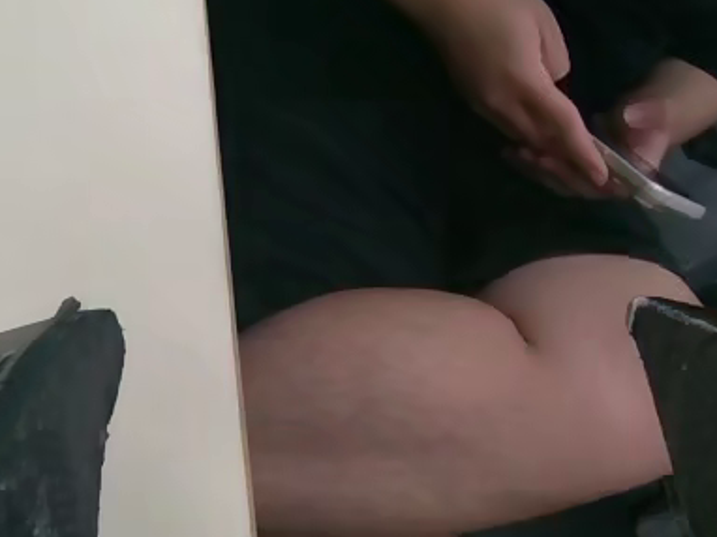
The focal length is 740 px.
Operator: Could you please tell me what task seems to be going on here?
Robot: No clear robot task is visible; a person is simply sitting and holding what looks like a phone.
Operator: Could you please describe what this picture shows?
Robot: A seated person in dark clothing with bare legs holds a thin, phone-like object beside a pale, flat surface, with two dark gripper fingers visible at the lower edges.
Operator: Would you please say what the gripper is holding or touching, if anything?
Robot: The gripper is open and doesn't appear to be holding anything.
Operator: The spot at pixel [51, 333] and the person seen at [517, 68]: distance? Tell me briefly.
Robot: Close to 17.7 inches.
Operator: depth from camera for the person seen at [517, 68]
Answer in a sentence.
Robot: It's roughly 19.2 inches from the lens.
